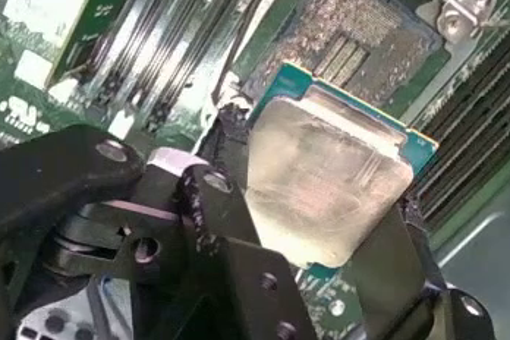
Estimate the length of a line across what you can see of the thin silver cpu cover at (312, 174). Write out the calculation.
Physical size: about 4.1 cm
Edge pixels: (251, 135), (381, 218)
Size in pixels = sqrt((381 - 251)^2 + (218 - 135)^2) = 154 px
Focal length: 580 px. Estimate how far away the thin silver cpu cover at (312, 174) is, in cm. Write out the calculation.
Depth = focal length * physical size / size in pixels = 580 * 4.1 / 154 = 15.4 cm
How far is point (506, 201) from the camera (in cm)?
24.4
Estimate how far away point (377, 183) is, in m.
0.146
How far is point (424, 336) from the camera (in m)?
0.118
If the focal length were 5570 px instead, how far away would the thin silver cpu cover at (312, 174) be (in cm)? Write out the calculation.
Depth = focal length * physical size / size in pixels = 5570 * 4.1 / 154 = 148.3 cm
